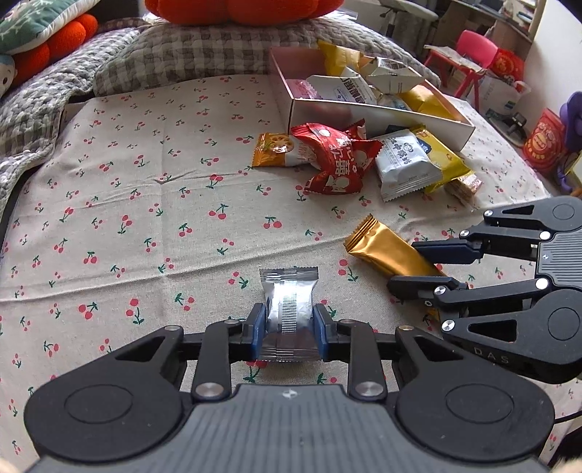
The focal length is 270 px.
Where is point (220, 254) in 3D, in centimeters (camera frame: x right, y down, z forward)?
(-4.8, 0.5, 19.0)

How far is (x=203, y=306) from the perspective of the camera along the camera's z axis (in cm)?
16.8

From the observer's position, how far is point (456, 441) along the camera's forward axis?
3.7 cm

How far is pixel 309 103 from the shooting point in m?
0.231

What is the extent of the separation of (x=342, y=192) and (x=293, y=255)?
0.078 metres

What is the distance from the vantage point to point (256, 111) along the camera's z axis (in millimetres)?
293

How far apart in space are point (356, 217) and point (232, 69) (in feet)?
1.015

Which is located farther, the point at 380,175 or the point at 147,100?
the point at 147,100

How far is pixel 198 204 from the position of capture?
0.213 meters

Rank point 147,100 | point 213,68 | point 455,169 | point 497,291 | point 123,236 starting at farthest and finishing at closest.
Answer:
point 213,68
point 147,100
point 455,169
point 123,236
point 497,291

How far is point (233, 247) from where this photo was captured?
19.4cm

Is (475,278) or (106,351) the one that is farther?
(475,278)

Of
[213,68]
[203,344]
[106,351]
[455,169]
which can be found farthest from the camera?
[213,68]

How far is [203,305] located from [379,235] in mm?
132

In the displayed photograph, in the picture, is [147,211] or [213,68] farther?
[213,68]

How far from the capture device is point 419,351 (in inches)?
2.96

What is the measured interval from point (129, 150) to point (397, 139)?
282 millimetres

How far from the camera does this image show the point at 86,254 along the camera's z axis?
0.176 m

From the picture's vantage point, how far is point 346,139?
0.213 meters

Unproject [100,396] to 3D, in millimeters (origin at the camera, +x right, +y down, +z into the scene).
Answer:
(-47, 37, 48)

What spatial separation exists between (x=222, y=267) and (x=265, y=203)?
0.218 ft

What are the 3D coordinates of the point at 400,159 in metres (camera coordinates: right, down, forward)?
(0.105, -0.082, 0.228)

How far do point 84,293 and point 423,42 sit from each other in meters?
2.524
